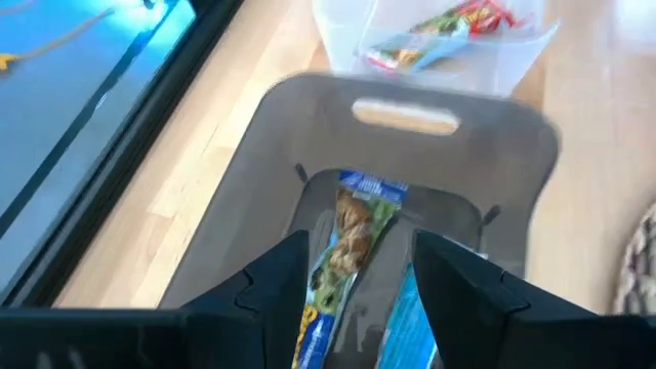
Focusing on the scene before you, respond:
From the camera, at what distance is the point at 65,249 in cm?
22.6

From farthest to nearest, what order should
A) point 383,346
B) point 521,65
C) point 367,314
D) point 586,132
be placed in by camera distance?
point 521,65 > point 586,132 > point 367,314 > point 383,346

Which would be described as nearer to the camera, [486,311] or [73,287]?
[486,311]

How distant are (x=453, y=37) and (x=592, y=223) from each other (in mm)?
161

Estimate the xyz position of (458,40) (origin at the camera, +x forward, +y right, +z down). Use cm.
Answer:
(25.4, 9.8, -11.4)

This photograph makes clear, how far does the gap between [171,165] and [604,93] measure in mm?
324

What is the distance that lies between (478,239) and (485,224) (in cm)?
1.1

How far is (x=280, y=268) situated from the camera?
7.7cm

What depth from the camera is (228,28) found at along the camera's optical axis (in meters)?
0.327

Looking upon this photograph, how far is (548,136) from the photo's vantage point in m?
0.142

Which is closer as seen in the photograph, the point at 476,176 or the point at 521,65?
the point at 476,176

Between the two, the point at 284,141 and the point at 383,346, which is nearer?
the point at 383,346

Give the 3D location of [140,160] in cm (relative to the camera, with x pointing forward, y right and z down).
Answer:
(26.6, -15.3, -2.2)

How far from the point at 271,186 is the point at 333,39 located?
0.564ft

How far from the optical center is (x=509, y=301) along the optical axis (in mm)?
61

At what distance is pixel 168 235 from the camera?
0.763ft

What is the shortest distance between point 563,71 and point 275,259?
10.66 inches

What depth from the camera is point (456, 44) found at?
256 mm

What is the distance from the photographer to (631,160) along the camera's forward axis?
208mm

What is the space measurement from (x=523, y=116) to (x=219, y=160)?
0.668 feet

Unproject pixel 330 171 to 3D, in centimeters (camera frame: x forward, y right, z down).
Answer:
(23.0, 0.0, -1.1)

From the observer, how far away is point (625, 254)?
0.182 meters

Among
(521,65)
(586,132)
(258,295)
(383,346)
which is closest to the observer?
(258,295)
